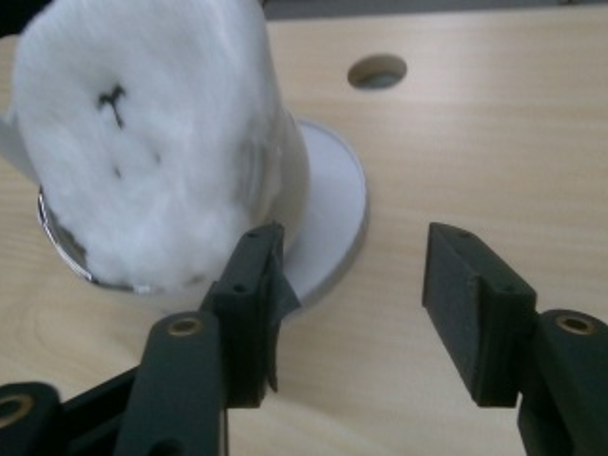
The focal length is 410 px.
**Question:** Estimate the camera's range to pixel (236, 158).
**Answer:** 14.1 centimeters.

**Question:** How far off is pixel (84, 377) from whoever took this picture?
**Answer:** Roughly 25.1 centimeters.

**Question:** How far off is pixel (69, 323) from whoever took this picture?
**Answer:** Estimated at 27.6 centimeters.

**Question:** Find the real distance, not the image one, between the cap at (149, 143) and pixel (160, 25).
**Answer:** They're about 4.7 centimeters apart.

**Question:** Estimate the camera's range to the cap at (149, 143).
**Answer:** Around 17.3 centimeters.

**Question:** Compared with pixel (160, 25), is pixel (567, 291) closer to the camera? Reply YES or NO.
**Answer:** NO

**Question:** Work out how far pixel (21, 272) is from pixel (439, 390).
**Answer:** approx 30.3 centimeters

**Question:** Tell me the distance from the viewpoint to pixel (439, 390).
**Answer:** 19.8 centimeters.

